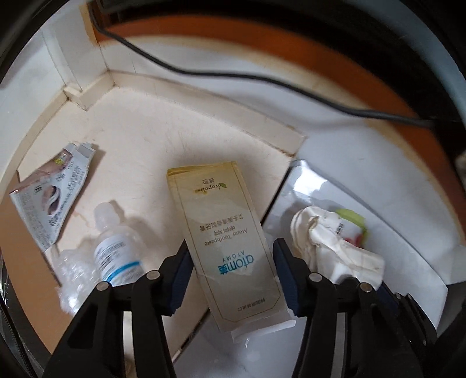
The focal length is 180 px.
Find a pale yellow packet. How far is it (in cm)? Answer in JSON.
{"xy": [222, 230], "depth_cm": 10.8}
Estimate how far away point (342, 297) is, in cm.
6.2
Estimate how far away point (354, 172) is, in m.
0.18
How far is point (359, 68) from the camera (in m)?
0.09
